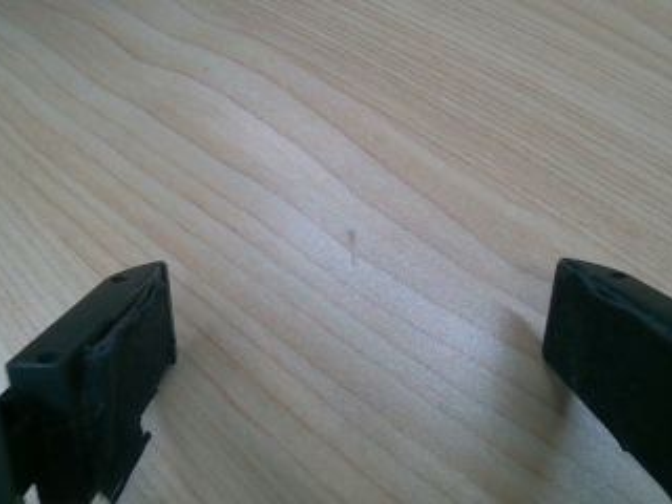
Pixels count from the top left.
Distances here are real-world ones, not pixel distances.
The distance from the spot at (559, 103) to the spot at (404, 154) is 53 millimeters.
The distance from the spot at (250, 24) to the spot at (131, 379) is 127 millimeters.
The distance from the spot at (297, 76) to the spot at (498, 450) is 115 millimeters.
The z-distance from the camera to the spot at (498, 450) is 93 millimeters.
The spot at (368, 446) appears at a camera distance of 92 millimeters.
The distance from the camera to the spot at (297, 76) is 141 millimeters.
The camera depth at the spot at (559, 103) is 140 millimeters.
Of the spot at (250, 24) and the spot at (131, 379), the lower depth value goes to the spot at (131, 379).
